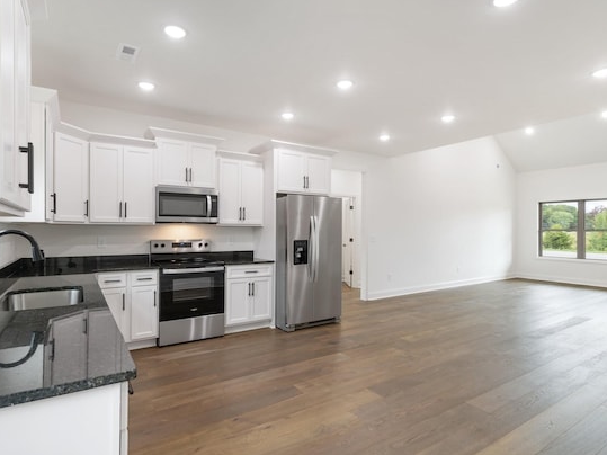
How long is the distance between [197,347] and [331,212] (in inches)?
95.9

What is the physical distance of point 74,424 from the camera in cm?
92

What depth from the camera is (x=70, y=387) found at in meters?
0.89

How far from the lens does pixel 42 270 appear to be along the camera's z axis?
10.6 feet

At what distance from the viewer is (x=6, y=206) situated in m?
1.17

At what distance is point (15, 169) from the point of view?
1.20 metres

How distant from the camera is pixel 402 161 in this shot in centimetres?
696

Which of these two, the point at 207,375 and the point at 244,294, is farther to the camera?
the point at 244,294

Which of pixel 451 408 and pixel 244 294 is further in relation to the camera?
pixel 244 294

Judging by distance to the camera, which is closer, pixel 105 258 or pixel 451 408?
pixel 451 408

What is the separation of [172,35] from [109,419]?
251 cm

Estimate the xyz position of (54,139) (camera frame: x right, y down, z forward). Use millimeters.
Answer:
(-2352, -834, 3288)

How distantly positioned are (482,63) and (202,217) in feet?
10.6

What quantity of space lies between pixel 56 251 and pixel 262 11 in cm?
322

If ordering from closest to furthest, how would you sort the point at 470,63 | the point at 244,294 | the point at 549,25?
the point at 549,25
the point at 470,63
the point at 244,294

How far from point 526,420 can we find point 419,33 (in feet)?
9.13

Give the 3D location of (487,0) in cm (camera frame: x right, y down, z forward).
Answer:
(111, -138, 217)

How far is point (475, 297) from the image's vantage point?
267 inches

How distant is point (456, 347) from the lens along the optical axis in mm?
3951

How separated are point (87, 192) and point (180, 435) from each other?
2.62 metres

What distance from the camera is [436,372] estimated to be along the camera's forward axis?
325cm

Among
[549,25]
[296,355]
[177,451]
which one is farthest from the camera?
[296,355]

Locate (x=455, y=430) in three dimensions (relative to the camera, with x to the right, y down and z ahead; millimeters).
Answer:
(984, 1318, 2304)
